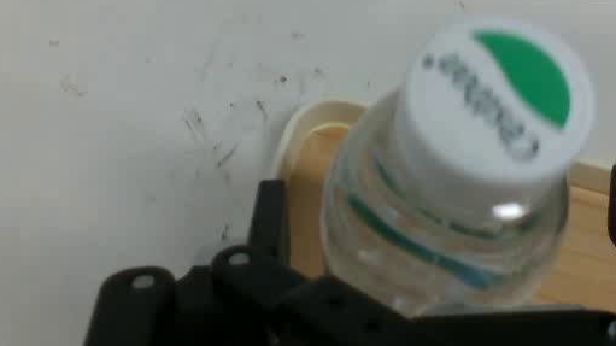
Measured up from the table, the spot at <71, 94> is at 0.0 inches.
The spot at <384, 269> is 5.6 inches above the table.
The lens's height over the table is 11.6 inches.
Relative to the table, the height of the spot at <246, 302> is 6.6 inches.
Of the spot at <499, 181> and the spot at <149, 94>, the spot at <499, 181> is higher.
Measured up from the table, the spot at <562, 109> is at 7.4 inches.
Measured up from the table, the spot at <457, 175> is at 7.3 inches.
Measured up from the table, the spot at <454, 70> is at 7.4 inches.
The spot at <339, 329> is 7.3 inches above the table.
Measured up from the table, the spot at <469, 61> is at 7.4 inches.
